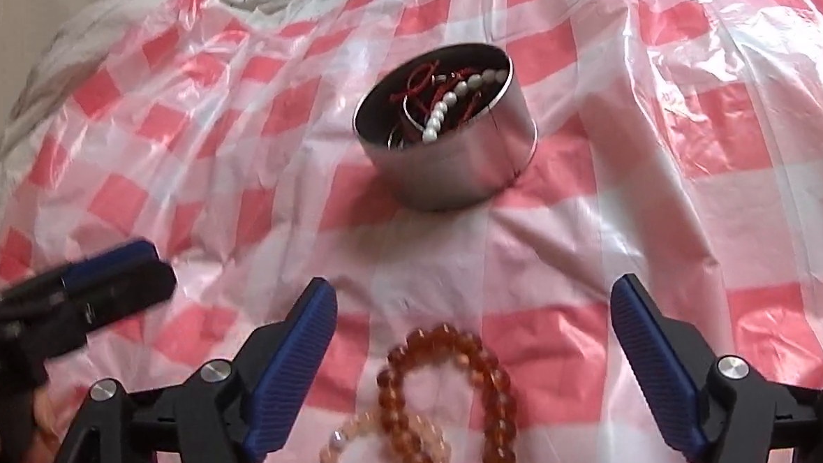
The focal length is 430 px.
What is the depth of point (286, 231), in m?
0.27
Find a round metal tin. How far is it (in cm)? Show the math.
Position in the image: (465, 181)
Edges: (373, 164), (522, 95)
Size in the image = √((522 - 373)² + (164 - 95)²) = 164 px
Real size ≈ 8.8 cm
Distance from the camera = focal length · real size / size in the image = 430 · 8.8 / 164 = 23.1 cm
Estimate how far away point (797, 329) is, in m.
0.12
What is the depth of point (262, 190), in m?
0.32
